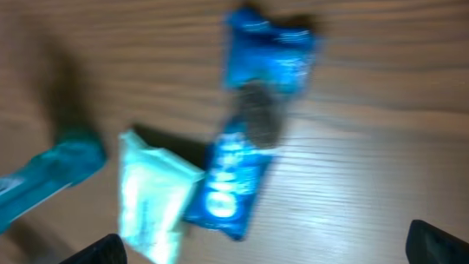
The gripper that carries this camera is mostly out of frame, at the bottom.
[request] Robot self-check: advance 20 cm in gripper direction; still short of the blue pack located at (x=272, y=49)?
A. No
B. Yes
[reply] A.
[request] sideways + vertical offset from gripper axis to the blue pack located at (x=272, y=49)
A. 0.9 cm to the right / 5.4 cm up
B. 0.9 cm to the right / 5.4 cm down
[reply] A.
